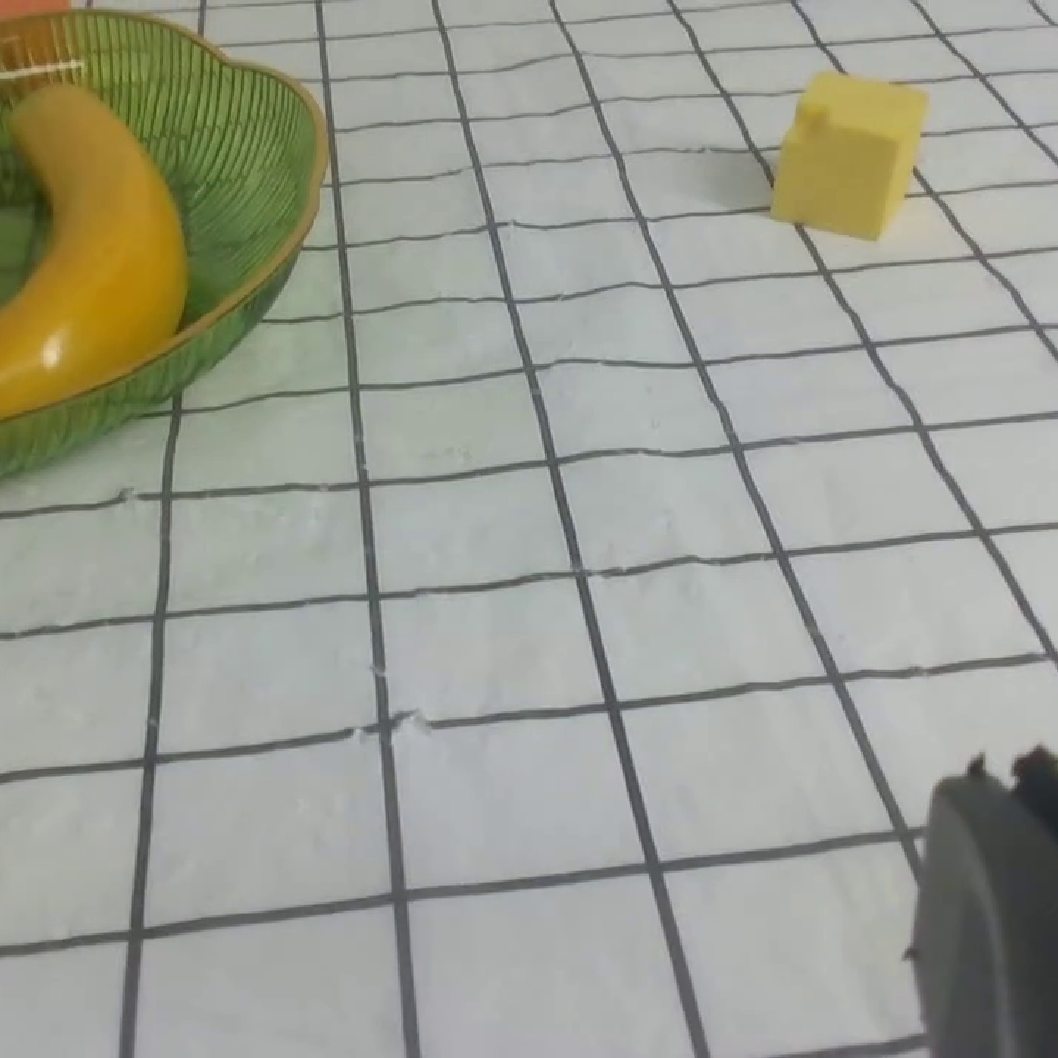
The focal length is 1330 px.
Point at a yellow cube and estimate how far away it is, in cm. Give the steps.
Position in the image: (850, 153)
Edge pixels: (829, 231), (864, 79)
Size in the image = √((864 − 829)² + (231 − 79)²) = 156 px
True size ≈ 4.6 cm
Distance = focal length × true size / size in the image = 1330 × 4.6 / 156 = 39.2 cm
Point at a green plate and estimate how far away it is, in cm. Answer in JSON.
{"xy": [228, 177], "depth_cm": 43.3}
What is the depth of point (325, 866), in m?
0.26
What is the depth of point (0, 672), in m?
0.30
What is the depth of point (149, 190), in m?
0.37
